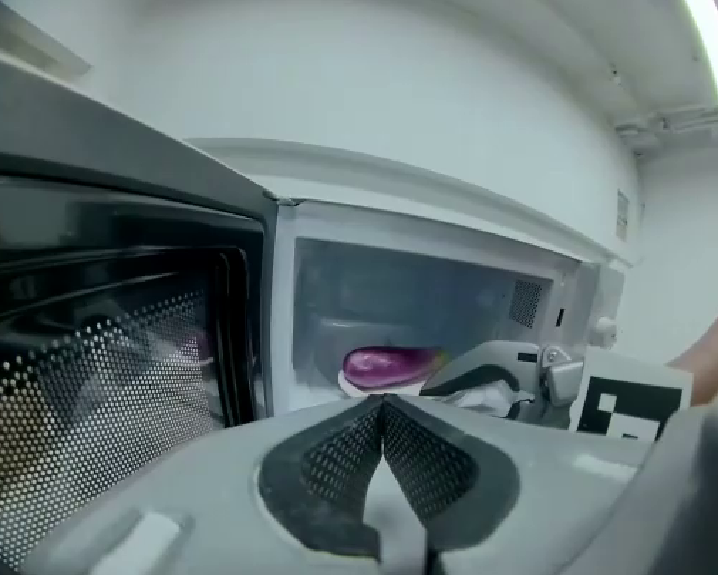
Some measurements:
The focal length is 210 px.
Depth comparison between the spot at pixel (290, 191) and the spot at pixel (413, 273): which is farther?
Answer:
The spot at pixel (290, 191).
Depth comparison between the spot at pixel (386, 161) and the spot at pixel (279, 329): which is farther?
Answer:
The spot at pixel (386, 161).
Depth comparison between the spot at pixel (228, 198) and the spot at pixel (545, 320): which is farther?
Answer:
The spot at pixel (545, 320).
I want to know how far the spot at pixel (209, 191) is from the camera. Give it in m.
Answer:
0.082 metres.
